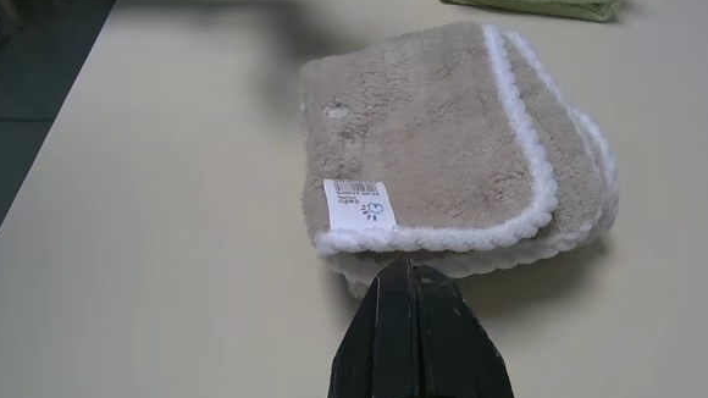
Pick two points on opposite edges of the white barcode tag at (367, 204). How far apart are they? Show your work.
True span ≈ 2.3 cm
Opposite edges: (327, 204), (390, 204)
Span in pixels = 390 − 327 = 63 px
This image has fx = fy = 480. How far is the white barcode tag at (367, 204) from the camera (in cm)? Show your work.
Depth = focal length × true span / span in pixels = 480 × 2.3 / 63 = 17.5 cm
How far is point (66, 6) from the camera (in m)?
1.827
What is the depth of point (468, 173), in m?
0.203
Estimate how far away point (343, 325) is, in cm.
20.1
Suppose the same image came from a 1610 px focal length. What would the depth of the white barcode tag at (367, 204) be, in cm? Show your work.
Depth = focal length × true span / span in pixels = 1610 × 2.3 / 63 = 58.8 cm
